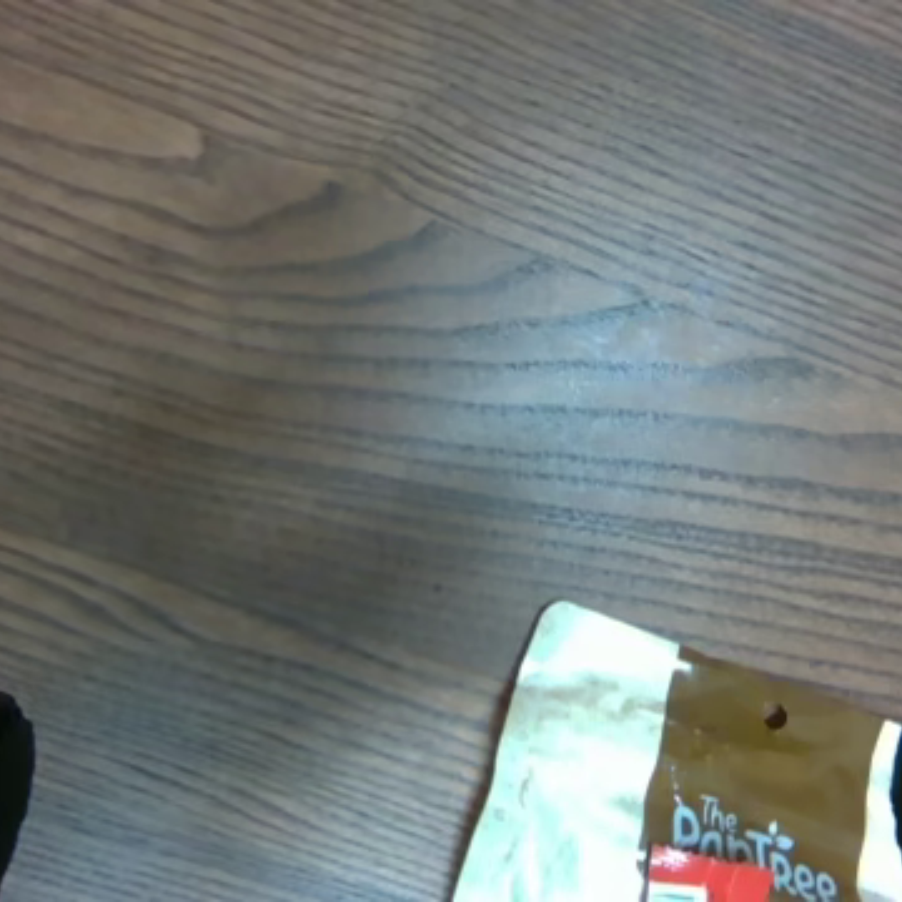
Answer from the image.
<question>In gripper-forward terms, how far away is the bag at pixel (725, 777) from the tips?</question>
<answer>9.9cm</answer>
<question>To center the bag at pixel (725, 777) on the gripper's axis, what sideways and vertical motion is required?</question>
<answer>right: 8.0cm, down: 11.6cm</answer>
